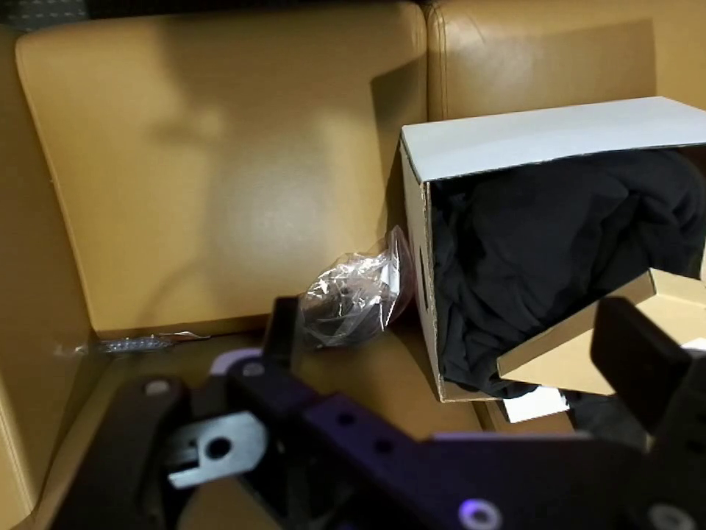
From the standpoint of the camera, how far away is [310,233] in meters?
0.853

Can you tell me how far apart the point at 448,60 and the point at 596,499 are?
0.812 m

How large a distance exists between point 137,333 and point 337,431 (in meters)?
0.894

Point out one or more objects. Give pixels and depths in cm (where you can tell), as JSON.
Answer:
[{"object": "crumpled clear bag", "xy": [350, 301]}, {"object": "seat", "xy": [390, 391], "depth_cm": 77.5}]

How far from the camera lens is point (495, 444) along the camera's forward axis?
9.7cm

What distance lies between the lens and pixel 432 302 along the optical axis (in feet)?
2.175

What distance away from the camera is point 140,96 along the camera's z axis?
2.526 feet

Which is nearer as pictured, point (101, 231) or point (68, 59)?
point (68, 59)

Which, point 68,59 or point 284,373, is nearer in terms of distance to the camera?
point 284,373

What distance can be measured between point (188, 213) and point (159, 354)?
0.825ft

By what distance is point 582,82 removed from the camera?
2.709 feet

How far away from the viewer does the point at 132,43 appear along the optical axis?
2.455 feet

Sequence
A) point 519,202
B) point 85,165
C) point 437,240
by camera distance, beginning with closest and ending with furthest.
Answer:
point 519,202, point 437,240, point 85,165

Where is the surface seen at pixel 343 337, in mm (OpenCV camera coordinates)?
(-15, 115, 853)

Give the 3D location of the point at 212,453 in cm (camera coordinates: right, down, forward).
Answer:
(-3.0, 4.0, 11.4)

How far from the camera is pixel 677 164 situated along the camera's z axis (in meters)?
0.584

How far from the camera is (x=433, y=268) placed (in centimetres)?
64.9

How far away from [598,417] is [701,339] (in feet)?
0.639
